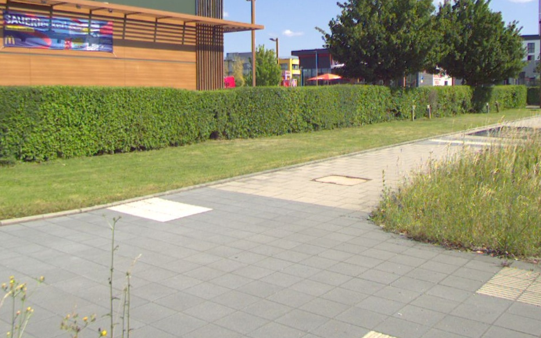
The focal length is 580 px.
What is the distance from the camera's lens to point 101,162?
1103cm

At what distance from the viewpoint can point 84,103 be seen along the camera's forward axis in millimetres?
11616

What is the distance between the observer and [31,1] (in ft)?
54.9

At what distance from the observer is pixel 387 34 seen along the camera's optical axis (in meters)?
25.7

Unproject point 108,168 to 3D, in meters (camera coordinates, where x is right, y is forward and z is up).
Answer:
(-2.92, 10.31, 0.01)

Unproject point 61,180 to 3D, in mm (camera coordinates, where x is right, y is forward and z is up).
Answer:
(-3317, 9042, -178)

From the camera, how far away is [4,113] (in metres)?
10.4

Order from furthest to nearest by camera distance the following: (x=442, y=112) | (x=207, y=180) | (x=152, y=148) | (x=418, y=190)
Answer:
(x=442, y=112), (x=152, y=148), (x=207, y=180), (x=418, y=190)

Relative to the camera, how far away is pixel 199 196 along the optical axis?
26.9 ft

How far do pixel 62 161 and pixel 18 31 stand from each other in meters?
7.42

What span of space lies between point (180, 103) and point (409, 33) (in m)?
11.6

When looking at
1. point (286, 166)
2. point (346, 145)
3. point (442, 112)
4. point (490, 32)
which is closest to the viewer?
point (286, 166)

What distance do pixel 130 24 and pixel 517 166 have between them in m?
14.9

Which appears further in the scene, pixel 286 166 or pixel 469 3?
pixel 469 3

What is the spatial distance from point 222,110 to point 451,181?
8482 mm

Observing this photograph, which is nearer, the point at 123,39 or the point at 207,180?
the point at 207,180

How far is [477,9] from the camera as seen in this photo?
1228 inches

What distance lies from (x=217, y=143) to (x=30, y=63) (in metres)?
6.97

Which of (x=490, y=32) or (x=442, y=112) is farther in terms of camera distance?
(x=490, y=32)

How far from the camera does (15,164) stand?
1065 cm

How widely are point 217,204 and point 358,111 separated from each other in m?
13.9

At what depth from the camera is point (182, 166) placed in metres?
10.7

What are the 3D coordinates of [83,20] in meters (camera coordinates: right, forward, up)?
(-6.12, 18.29, 4.66)
